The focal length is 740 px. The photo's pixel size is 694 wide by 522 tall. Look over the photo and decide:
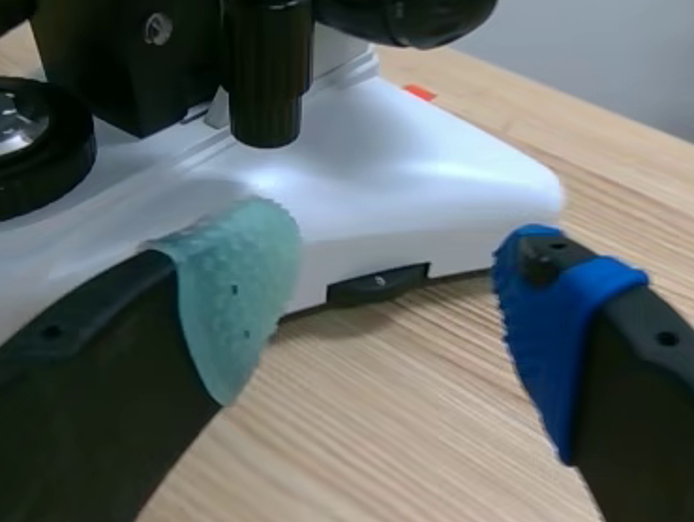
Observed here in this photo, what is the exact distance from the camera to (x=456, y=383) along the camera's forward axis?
0.27 m

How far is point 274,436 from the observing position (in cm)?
25.0

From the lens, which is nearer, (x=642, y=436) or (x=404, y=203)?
(x=642, y=436)

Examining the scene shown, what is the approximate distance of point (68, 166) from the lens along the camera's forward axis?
0.742 ft

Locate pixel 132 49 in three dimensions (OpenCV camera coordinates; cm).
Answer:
(-6.4, -6.4, 23.1)

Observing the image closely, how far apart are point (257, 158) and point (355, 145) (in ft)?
0.14

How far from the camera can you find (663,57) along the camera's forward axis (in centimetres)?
112.3

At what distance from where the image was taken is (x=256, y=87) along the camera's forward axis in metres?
0.21

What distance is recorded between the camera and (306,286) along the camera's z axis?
0.905 ft

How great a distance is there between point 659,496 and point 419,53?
0.46m

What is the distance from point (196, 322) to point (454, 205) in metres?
0.20

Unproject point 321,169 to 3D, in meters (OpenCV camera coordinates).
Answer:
(-0.009, -0.034, 0.274)

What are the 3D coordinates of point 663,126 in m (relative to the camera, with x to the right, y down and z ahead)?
(0.541, -0.230, 1.193)

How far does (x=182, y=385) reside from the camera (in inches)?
3.61

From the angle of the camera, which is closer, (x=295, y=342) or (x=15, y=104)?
(x=15, y=104)

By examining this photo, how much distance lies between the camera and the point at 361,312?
0.30 metres

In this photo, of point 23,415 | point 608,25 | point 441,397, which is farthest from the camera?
point 608,25

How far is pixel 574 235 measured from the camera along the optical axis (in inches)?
13.66

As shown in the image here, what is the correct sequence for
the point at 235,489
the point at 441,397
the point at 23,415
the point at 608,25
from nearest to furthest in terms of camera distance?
the point at 23,415 → the point at 235,489 → the point at 441,397 → the point at 608,25

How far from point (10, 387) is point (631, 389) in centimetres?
5.7

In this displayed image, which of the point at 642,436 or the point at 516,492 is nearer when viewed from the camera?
the point at 642,436

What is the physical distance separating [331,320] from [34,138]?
0.12 metres
